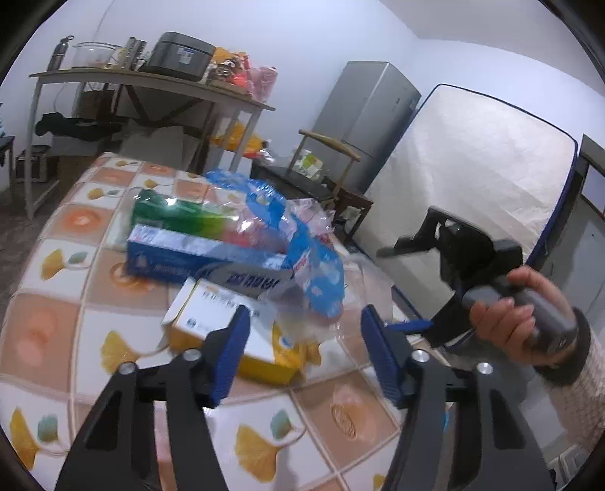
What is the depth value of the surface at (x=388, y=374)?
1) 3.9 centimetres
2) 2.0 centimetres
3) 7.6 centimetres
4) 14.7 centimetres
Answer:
3
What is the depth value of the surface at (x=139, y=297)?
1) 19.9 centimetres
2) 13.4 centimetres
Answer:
1
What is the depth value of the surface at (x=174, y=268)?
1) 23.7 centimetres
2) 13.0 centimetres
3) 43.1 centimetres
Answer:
1
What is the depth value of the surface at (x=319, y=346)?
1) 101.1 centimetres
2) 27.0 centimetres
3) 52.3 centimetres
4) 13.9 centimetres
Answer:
2
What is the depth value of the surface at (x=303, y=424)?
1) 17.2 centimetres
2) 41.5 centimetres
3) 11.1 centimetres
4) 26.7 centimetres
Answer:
1
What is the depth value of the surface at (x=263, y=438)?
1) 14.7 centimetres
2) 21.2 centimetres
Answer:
1
